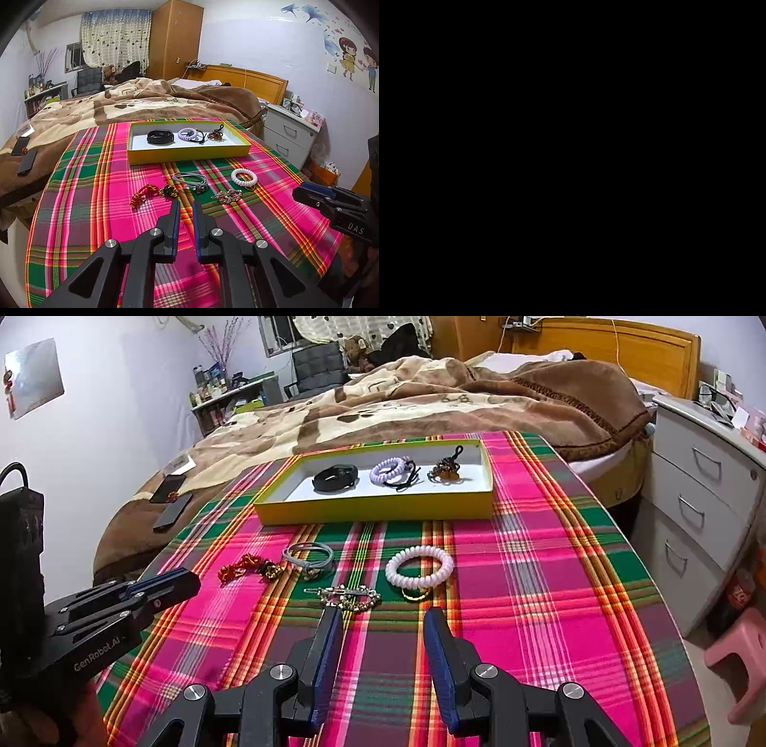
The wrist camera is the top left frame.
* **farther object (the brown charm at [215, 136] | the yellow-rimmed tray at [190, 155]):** The brown charm.
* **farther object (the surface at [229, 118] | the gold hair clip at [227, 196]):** The surface at [229, 118].
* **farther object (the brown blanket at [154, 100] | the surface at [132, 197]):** The brown blanket at [154, 100].
